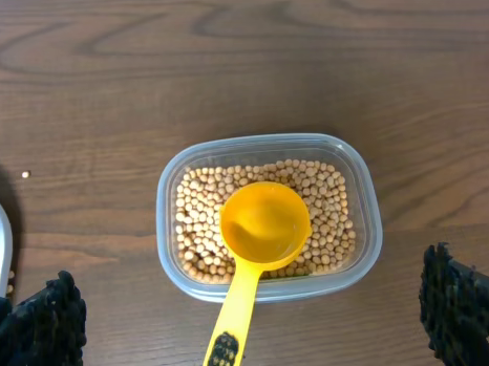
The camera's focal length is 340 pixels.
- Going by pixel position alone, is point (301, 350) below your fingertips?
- Yes.
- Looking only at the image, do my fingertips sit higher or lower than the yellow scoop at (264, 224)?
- Lower.
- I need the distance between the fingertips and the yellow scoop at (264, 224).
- 0.161 metres.
